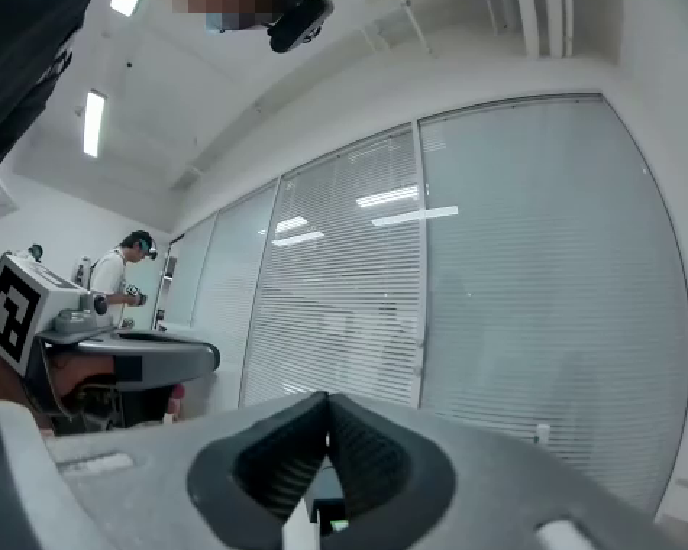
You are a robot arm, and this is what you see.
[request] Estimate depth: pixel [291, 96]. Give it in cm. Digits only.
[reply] 195.4
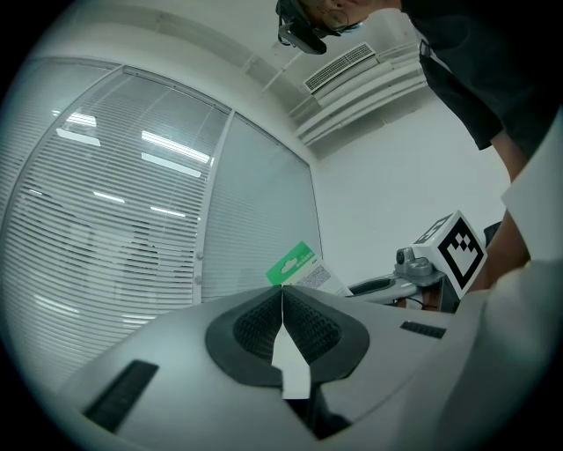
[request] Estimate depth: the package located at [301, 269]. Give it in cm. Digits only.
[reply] 15.8
